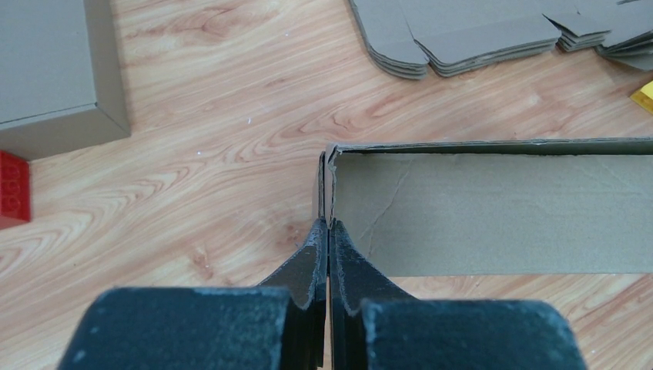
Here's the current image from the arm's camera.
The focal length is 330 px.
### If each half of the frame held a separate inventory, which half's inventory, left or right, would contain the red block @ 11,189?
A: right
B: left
B: left

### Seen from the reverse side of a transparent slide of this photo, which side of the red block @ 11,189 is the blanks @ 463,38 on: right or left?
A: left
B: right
A: left

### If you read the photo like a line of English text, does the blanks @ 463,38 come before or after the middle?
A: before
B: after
B: after

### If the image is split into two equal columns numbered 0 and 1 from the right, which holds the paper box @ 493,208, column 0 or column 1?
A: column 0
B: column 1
A: column 0

